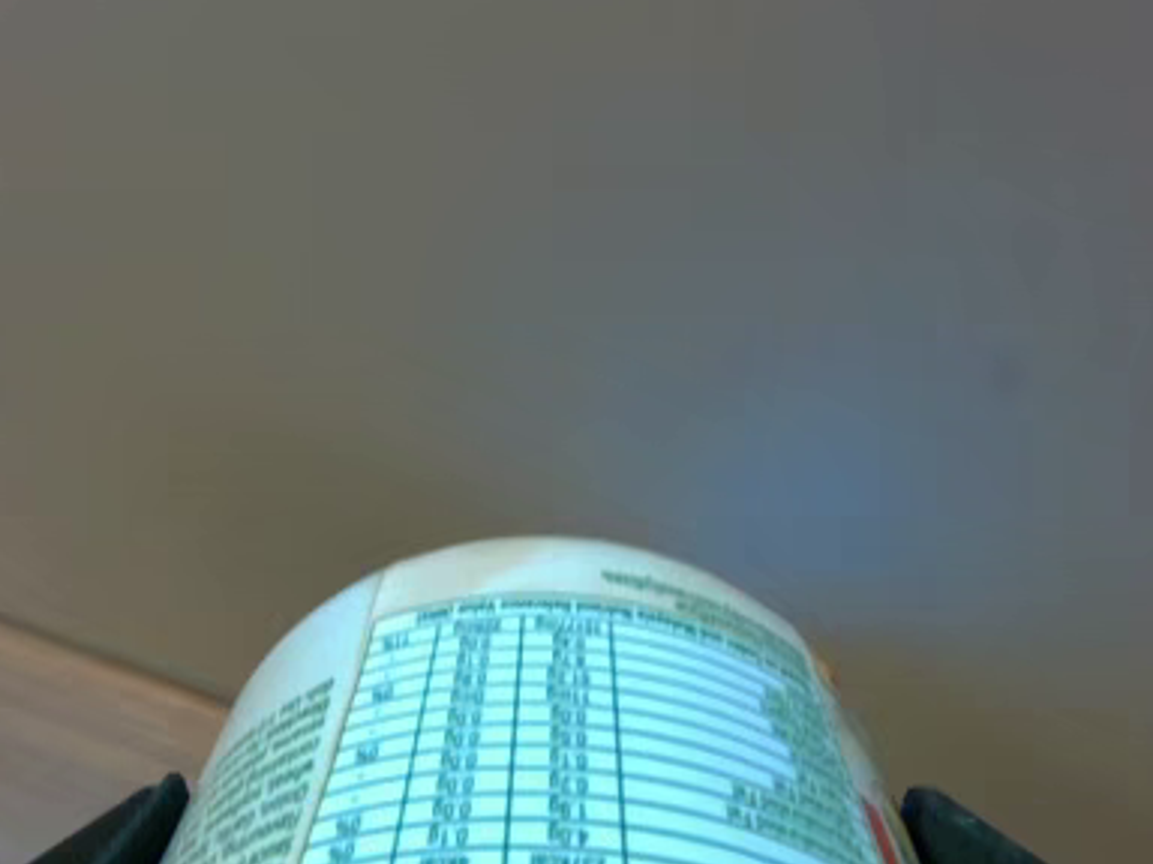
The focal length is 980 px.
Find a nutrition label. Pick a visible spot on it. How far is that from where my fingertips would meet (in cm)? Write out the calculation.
Where the fingertips would meet: at (541, 833), depth: about 9.5 cm
Nutrition label: at (590, 850), depth: about 6.3 cm
Forward = object depth - fingertip depth = 6.3 - 9.5 = -3.2 cm
Right of the fingertips: about 0.3 cm
Down from the fingertips: about -1.1 cm
Total distance = sqrt(forward^2 + right^2 + down^2) = sqrt((-3.2)^2 + 0.3^2 + (-1.1)^2) = 3.4 cm
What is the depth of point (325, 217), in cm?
23.2
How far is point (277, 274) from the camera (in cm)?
24.8
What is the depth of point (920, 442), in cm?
20.5
